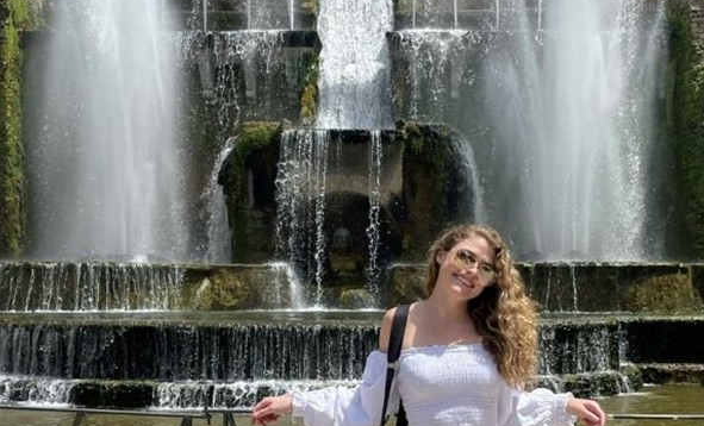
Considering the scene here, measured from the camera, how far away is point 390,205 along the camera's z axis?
735 inches

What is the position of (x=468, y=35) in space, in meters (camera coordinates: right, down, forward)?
(2.73, -4.16, 22.53)

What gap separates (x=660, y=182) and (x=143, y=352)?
46.3ft

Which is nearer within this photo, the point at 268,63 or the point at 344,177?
the point at 344,177

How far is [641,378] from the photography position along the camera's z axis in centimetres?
1173

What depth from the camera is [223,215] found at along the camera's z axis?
69.3ft

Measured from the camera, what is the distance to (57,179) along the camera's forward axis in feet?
72.3

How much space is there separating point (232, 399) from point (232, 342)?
0.84 metres

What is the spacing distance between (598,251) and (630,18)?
5.57 metres

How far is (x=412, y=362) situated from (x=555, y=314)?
12009 millimetres

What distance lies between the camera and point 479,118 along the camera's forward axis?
22966mm

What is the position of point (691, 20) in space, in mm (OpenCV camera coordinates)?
(7435, -4216, 20907)

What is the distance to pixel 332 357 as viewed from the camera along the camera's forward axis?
10.9 meters

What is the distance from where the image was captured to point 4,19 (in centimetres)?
2124

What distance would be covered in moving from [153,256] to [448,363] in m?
19.2

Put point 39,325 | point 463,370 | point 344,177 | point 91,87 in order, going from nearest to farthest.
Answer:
point 463,370 < point 39,325 < point 344,177 < point 91,87

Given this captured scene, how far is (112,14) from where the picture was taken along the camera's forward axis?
2281 cm

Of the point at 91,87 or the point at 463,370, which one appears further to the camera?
the point at 91,87

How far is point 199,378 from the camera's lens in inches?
432

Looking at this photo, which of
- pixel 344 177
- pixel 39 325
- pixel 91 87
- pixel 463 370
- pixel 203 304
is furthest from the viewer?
pixel 91 87

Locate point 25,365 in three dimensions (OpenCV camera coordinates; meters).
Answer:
(-3.71, 1.74, 11.21)

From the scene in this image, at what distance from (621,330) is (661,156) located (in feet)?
33.8

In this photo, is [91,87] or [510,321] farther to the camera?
[91,87]
